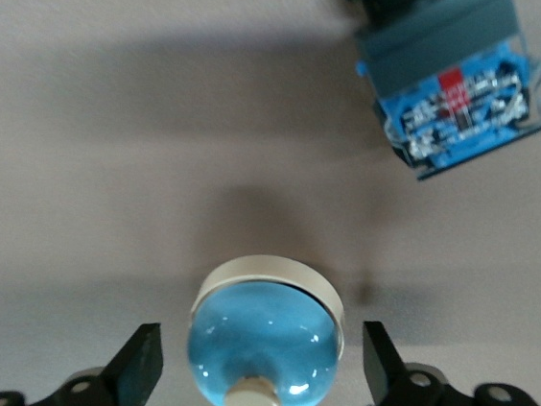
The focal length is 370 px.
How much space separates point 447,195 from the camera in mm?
125

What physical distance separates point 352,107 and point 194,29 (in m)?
0.05

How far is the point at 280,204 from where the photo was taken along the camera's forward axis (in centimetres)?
13.6

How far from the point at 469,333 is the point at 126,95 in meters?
0.16

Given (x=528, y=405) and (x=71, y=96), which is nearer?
(x=528, y=405)

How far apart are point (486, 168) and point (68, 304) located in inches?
7.25

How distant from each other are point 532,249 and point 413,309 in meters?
0.05

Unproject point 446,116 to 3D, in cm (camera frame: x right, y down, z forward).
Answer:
(4.2, -2.1, 8.7)

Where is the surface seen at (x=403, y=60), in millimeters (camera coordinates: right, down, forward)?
(31, -33, 84)

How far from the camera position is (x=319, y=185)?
0.428ft

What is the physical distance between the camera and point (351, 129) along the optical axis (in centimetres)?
12.0

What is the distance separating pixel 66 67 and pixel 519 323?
0.19 metres

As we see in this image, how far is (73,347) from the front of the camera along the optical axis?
189mm

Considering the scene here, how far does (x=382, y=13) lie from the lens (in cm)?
8.5

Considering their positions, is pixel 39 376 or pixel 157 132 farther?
pixel 39 376

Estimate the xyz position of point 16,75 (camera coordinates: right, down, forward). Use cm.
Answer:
(-8.6, -4.4, 12.8)

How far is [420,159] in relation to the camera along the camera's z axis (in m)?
0.10

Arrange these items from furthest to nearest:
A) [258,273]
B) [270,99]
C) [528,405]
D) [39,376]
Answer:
[39,376], [258,273], [270,99], [528,405]

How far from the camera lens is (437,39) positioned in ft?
0.26

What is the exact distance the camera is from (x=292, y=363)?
12.4cm

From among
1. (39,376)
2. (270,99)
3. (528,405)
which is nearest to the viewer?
(528,405)

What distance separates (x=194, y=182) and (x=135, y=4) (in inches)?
2.35

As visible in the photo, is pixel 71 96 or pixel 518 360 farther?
pixel 518 360
